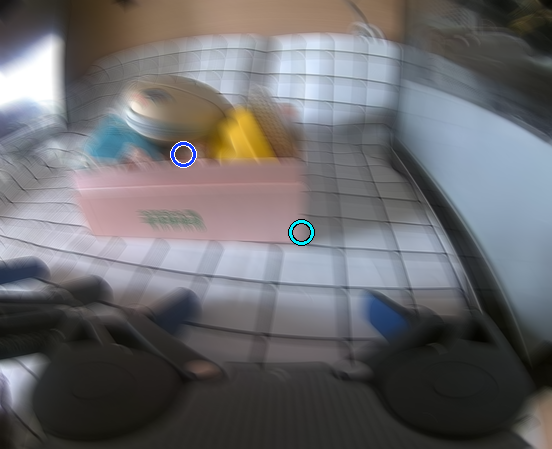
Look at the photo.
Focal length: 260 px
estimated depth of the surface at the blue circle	18.3cm
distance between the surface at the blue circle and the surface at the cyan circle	11.1cm
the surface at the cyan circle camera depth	18.7cm
